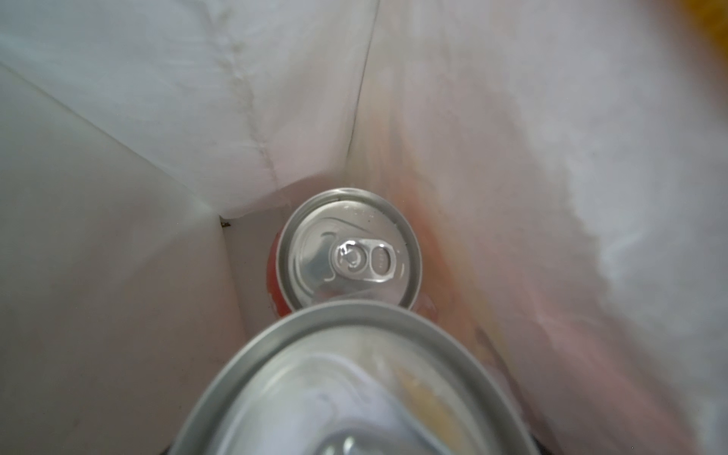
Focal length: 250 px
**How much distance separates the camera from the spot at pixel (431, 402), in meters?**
0.068 m

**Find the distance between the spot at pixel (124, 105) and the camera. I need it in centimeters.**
8.1 cm

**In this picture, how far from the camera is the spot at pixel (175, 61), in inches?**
2.8 in

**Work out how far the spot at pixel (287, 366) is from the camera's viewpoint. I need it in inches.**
2.7 in

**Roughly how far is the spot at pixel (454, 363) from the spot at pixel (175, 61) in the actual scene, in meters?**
0.112 m

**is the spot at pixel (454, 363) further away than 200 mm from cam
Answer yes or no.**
No

